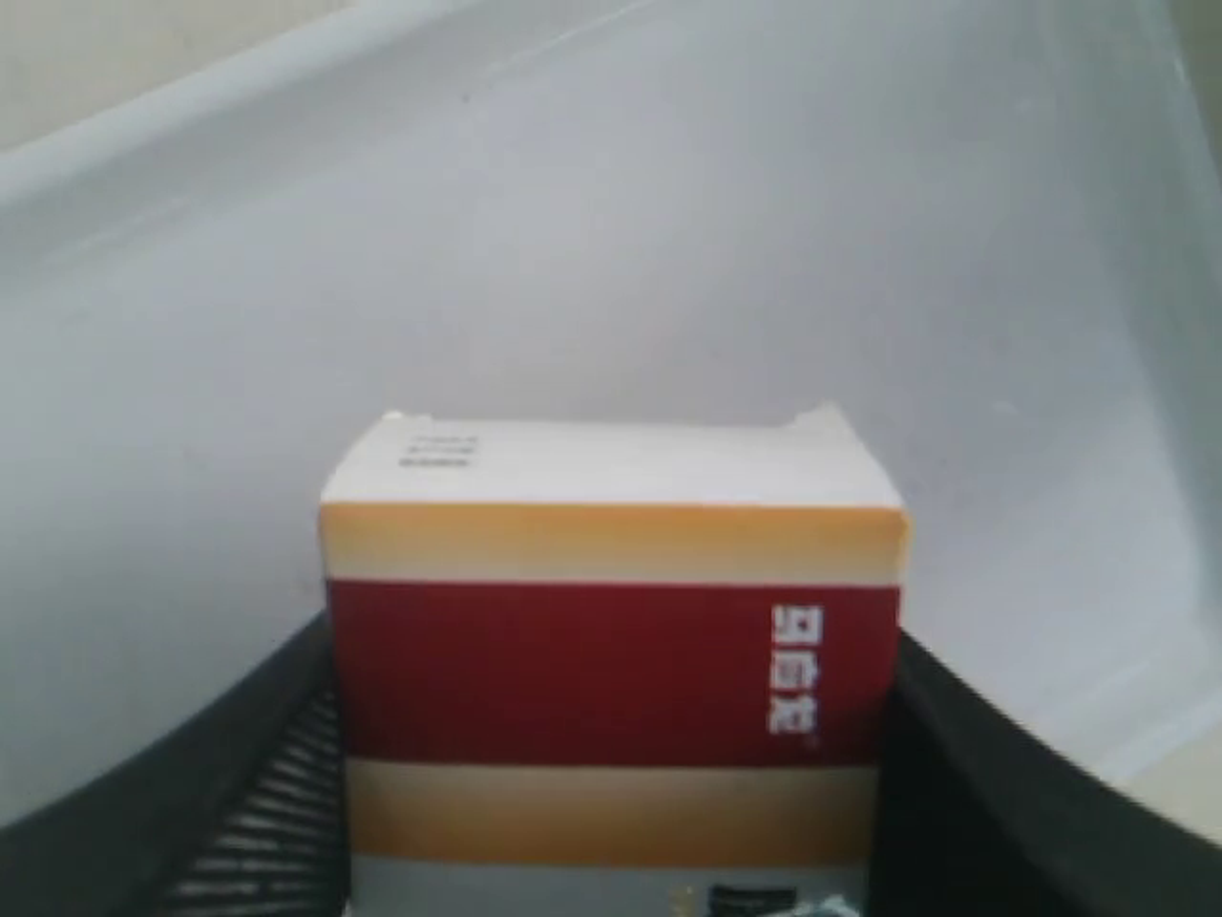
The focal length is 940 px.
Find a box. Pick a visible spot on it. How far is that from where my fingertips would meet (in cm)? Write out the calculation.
Where the fingertips would meet: at (620, 666), depth ≈ 12.0 cm
Box: at (617, 639), depth ≈ 9.1 cm
Forward = object depth - fingertip depth = 9.1 - 12.0 = -2.9 cm
Right of the fingertips ≈ -0.1 cm
Down from the fingertips ≈ -1.0 cm
Straight-line distance = √(forward² + right² + down²) = √((-2.9)² + (-0.1)² + (-1.0)²) = 3.1 cm
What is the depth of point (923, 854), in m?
0.086
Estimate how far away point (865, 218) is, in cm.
17.8
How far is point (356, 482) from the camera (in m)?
0.092
